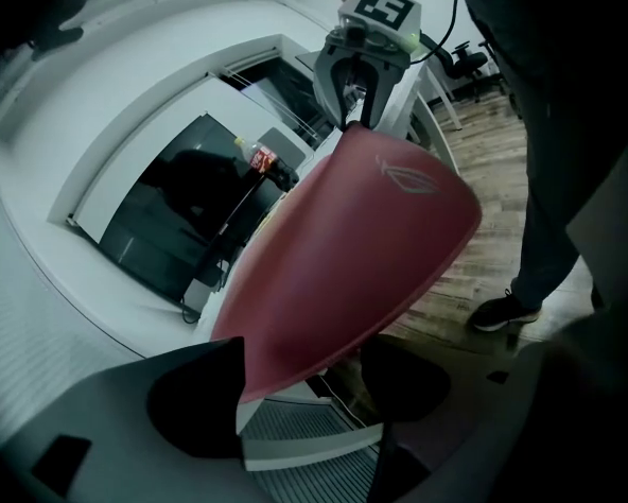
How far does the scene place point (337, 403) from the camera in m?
0.640

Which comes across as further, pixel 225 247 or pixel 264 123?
pixel 264 123

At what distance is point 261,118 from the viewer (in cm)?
88.5

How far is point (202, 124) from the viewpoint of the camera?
0.433 m

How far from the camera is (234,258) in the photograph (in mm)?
603

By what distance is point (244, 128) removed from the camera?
83.5 cm

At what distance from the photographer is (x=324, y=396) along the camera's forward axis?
67.5 centimetres

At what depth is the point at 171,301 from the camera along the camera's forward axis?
699 millimetres

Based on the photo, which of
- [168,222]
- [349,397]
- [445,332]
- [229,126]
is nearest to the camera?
[168,222]

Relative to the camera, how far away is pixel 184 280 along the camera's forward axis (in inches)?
18.18

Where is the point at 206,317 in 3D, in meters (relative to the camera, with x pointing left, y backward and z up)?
(0.360, -0.446, -0.220)

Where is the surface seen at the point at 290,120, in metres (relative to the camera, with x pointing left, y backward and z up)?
(0.173, -1.037, 1.013)

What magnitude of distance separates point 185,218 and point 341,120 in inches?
22.05

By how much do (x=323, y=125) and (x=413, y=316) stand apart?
1.453 metres

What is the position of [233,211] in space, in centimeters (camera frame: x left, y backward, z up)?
(29.4, -54.5, 15.0)

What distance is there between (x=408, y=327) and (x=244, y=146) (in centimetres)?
103.6

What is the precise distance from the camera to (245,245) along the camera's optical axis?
642mm

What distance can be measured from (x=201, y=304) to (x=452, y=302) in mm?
1278

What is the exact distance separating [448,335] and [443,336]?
0.066 feet

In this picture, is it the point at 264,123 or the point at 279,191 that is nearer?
the point at 279,191

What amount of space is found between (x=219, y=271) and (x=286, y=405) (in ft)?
2.125

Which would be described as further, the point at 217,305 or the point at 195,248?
the point at 195,248

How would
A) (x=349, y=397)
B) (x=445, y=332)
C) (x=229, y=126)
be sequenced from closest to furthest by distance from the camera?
(x=445, y=332)
(x=349, y=397)
(x=229, y=126)
